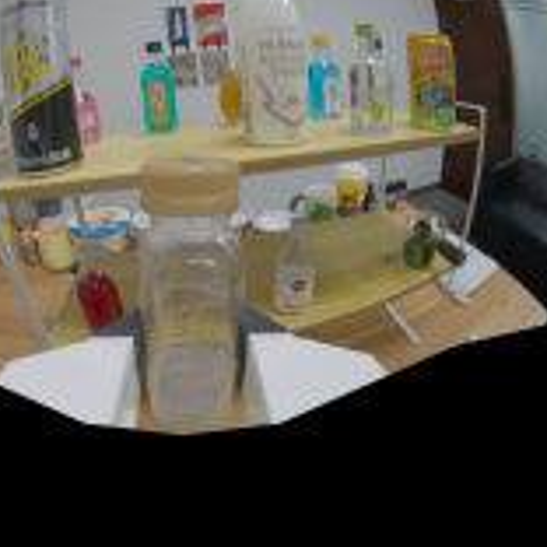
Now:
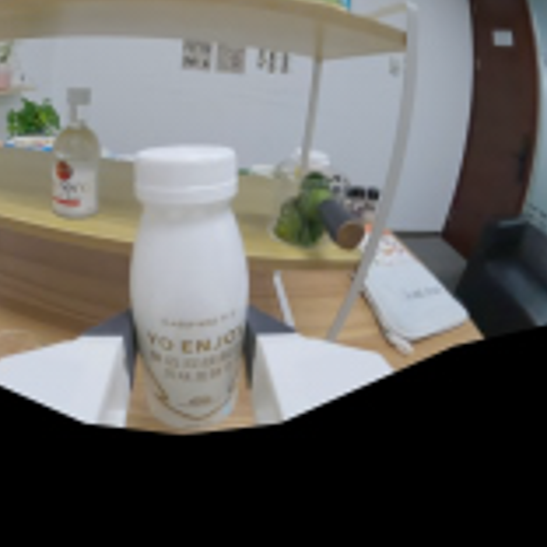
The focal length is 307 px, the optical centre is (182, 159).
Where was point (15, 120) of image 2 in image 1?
hidden
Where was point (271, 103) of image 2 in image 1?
hidden
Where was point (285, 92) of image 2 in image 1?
hidden
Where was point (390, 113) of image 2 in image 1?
hidden
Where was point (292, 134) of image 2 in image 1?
hidden
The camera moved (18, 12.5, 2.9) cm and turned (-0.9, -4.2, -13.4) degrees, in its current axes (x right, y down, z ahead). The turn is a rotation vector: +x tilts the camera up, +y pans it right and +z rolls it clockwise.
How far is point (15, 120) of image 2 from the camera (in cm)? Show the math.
Same point in image 1: hidden, so can't triangulate
Depth: about 133.8 cm
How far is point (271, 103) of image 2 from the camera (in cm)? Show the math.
Same point in image 1: hidden, so can't triangulate
Depth: about 197.0 cm
